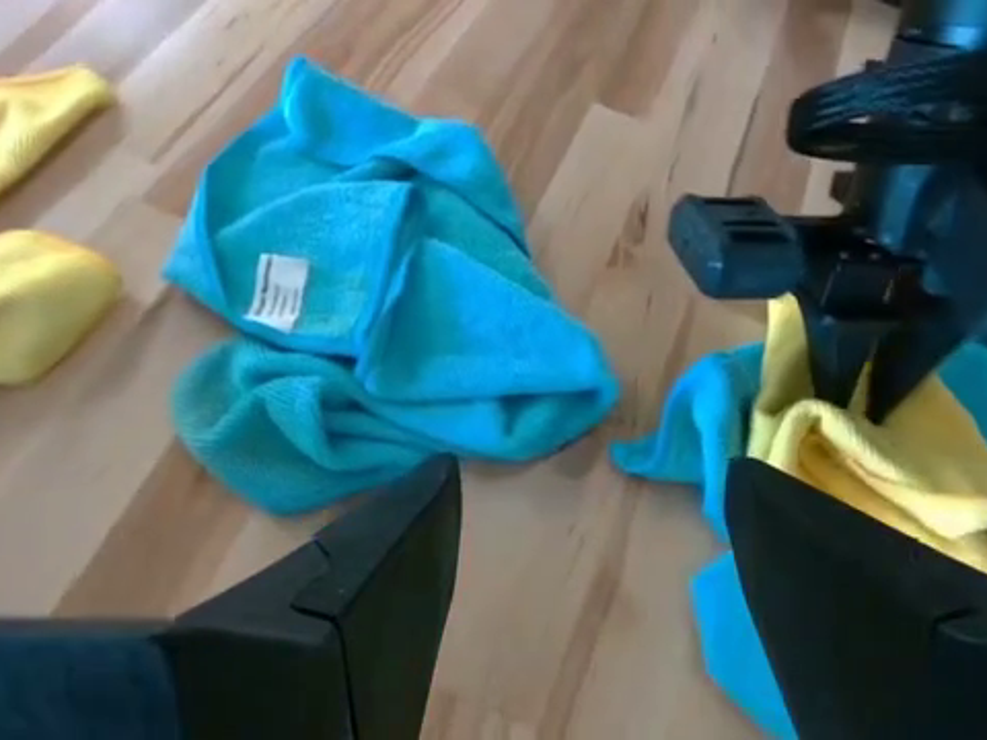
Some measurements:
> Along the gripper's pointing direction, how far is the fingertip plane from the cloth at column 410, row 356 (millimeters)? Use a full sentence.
Along where the gripper points, the separation between its tips and the cloth at column 410, row 356 is 161 mm.
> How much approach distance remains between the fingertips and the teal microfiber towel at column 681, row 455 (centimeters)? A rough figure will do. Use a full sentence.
The remaining forward travel before the fingers are even with the teal microfiber towel at column 681, row 455 is 15 cm.
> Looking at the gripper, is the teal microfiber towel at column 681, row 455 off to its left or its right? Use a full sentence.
To reach the teal microfiber towel at column 681, row 455, the hand has to go right.
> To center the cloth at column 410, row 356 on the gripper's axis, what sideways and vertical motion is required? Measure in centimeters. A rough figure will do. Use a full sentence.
The sideways and vertical offset from the gripper's axis to the cloth at column 410, row 356 is 6 cm to the left and 3 cm down.
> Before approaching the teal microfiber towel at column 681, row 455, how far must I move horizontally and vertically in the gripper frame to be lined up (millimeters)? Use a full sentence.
To center the teal microfiber towel at column 681, row 455 on the tool axis, the gripper moves 48 mm to the right and 71 mm down.
